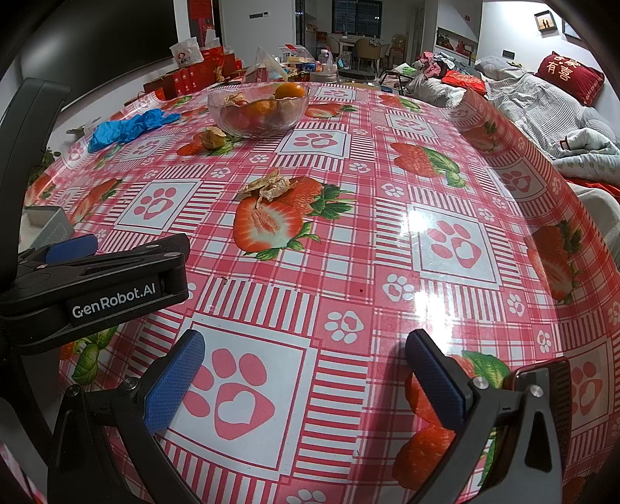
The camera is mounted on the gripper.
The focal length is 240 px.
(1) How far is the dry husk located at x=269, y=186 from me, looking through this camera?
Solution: 0.177 meters
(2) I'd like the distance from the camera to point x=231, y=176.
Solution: 0.198 meters
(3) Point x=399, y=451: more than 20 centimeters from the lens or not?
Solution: No
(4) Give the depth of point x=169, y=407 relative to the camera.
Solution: 0.067 meters
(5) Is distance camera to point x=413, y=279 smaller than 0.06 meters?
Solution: No
